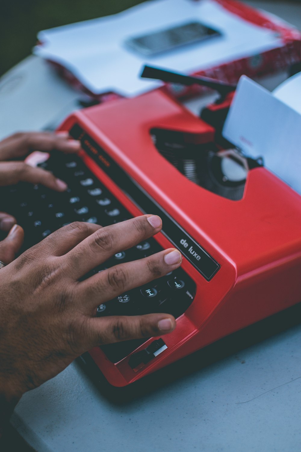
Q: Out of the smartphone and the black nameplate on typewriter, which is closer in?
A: the black nameplate on typewriter
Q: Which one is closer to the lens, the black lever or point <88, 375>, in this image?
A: point <88, 375>
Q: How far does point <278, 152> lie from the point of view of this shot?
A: around 573 millimetres
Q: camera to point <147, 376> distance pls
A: around 507 millimetres
